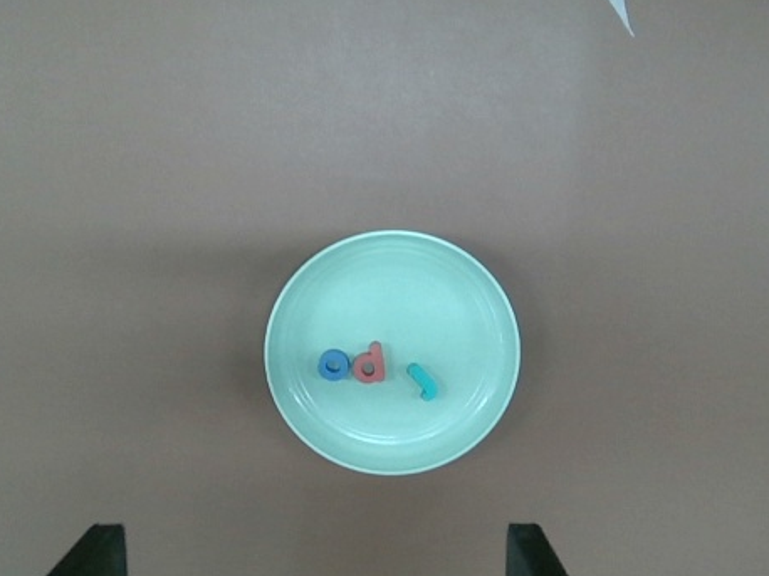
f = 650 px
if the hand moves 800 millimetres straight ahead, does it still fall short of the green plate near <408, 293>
No
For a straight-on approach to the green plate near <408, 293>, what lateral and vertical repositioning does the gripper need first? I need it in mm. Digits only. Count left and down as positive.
(-49, -31)
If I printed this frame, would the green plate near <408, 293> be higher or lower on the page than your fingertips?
Higher
